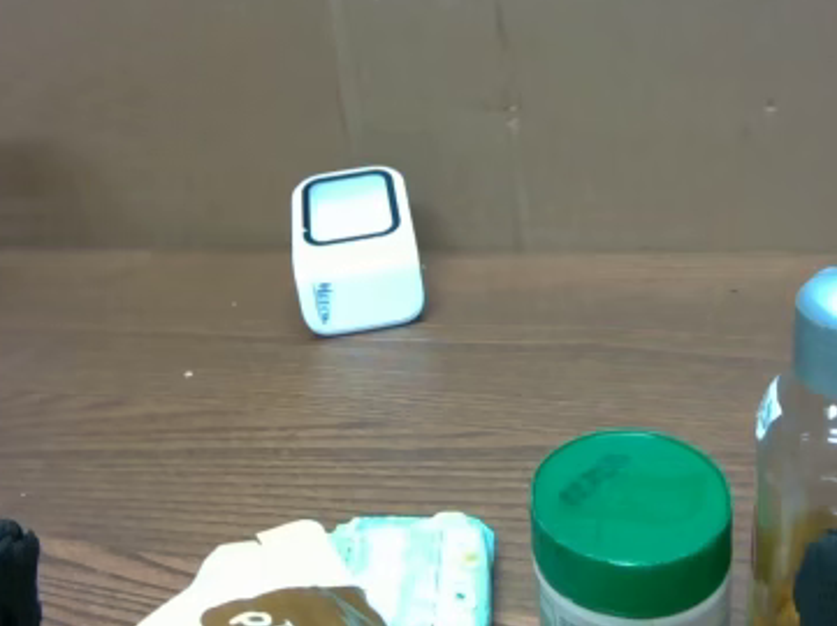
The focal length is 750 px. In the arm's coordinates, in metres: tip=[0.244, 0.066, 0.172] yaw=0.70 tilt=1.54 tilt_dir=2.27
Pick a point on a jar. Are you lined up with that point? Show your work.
Jar: at (629, 492)
Where the gripper would land if it went straight down: below the picture
Offset right in the picture: about 0.049 m
Offset up in the picture: about 0.122 m
Picture right, in the arm's axes = (cos(yaw), sin(yaw)) = (cos(0.70), sin(0.70)) = (0.765, 0.644)
Picture up, in the arm's axes = (-sin(yaw), cos(yaw)) = (-0.644, 0.765)
Move = offset right * picture right + offset up * picture up = 0.049 * (0.765, 0.644) + 0.122 * (-0.644, 0.765) = (-0.041, 0.125) m
New position = tip + move = (0.244, 0.066) + (-0.041, 0.125) = (0.203, 0.191) m
Length of the move = sqrt((-0.041)^2 + 0.125^2) = 0.132 m
Lined up (within 0.02 m)? 0.132 >= 0.02, so no
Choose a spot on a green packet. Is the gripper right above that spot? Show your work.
Green packet: at (418, 559)
Where the gripper would land if it went straight down: below the picture
Offset right in the picture: about -0.029 m
Offset up in the picture: about 0.154 m
Picture right, in the arm's axes = (cos(yaw), sin(yaw)) = (cos(0.70), sin(0.70)) = (0.765, 0.644)
Picture up, in the arm's axes = (-sin(yaw), cos(yaw)) = (-0.644, 0.765)
Move = offset right * picture right + offset up * picture up = -0.029 * (0.765, 0.644) + 0.154 * (-0.644, 0.765) = (-0.121, 0.099) m
New position = tip + move = (0.244, 0.066) + (-0.121, 0.099) = (0.123, 0.165) m
Length of the move = sqrt((-0.121)^2 + 0.099^2) = 0.156 m
Lined up (within 0.02 m)? 0.156 >= 0.02, so no
